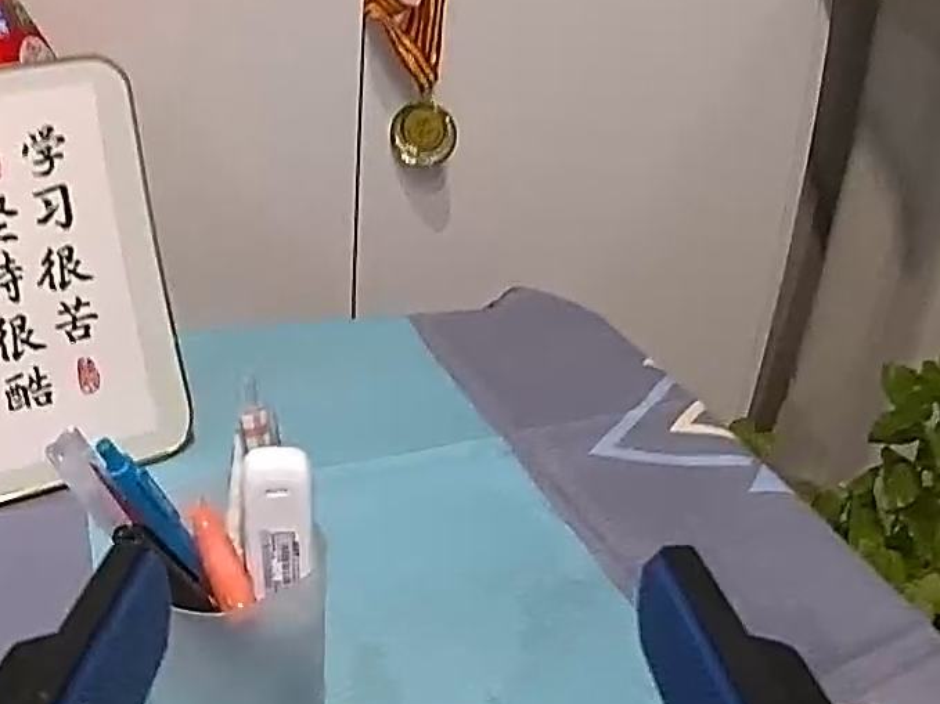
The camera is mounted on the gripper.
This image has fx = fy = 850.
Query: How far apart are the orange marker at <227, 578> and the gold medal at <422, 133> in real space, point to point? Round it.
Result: 57 cm
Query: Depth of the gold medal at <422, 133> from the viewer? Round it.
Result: 78 cm
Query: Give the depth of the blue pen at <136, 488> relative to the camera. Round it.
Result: 27 cm
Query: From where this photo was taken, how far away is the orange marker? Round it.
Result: 28 cm
